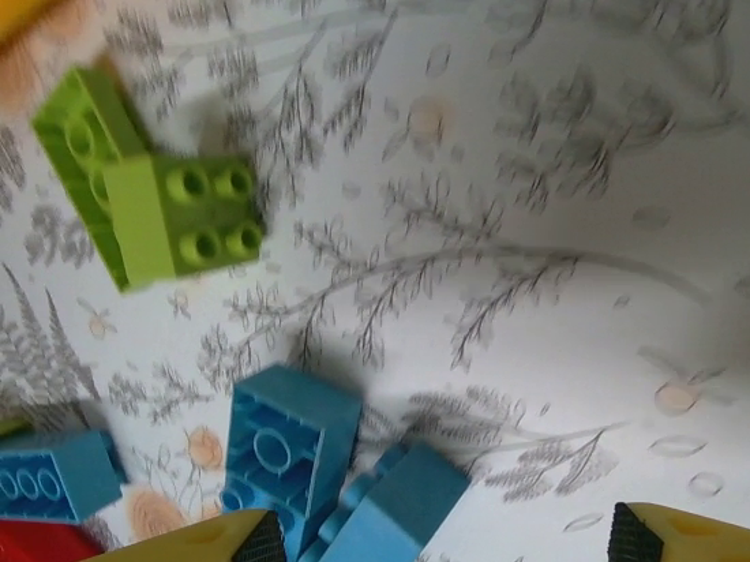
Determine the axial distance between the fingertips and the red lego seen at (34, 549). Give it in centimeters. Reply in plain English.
Moving straight along its axis, the tool tip reaches the level of the red lego seen at (34, 549) after 10.5 cm.
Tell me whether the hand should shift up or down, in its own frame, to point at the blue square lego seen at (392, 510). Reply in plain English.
For pointing at the blue square lego seen at (392, 510), the required vertical shift in the gripper frame is down.
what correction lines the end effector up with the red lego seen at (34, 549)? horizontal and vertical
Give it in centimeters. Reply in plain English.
The sideways and vertical offset from the gripper's axis to the red lego seen at (34, 549) is 18.4 cm to the left and 12.0 cm down.
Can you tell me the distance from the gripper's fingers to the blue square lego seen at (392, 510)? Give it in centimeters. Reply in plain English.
Straight-line range from the fingertips to the blue square lego seen at (392, 510): 4.0 cm.
